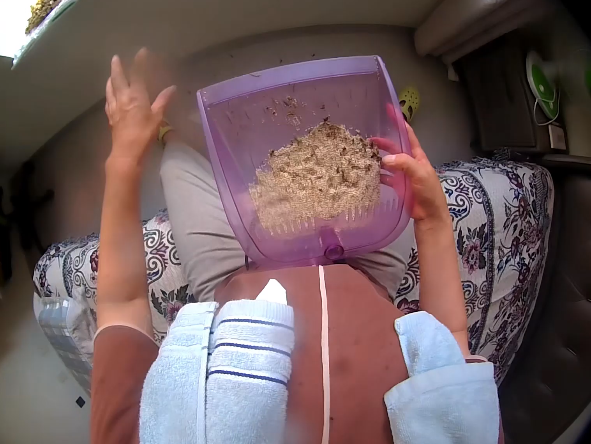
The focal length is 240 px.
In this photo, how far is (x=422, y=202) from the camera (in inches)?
10.41

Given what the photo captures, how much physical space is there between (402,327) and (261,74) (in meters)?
0.332

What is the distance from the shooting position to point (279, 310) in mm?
180

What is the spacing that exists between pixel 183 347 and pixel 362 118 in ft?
1.130

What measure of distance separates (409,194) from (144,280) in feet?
1.184

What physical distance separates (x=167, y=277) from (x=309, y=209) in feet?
1.291

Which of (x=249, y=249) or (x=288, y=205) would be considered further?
(x=288, y=205)

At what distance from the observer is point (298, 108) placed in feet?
0.971

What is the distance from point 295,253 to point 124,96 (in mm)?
304

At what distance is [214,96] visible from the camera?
10.86 inches

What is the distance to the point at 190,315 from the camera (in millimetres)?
201

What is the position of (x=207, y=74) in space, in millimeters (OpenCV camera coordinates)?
(-336, -598, 786)

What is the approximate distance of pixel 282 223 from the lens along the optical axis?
13.33 inches

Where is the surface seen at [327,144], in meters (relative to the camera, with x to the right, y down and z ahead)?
(0.046, -0.108, 0.322)

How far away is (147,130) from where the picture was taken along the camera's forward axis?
0.219 metres

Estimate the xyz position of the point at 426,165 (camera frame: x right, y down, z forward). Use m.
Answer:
(0.162, -0.069, 0.257)

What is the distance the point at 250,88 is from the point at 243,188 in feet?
0.468

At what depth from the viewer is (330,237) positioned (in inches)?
13.50

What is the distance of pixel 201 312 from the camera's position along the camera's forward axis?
0.206 metres

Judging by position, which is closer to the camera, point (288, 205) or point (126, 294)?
point (126, 294)
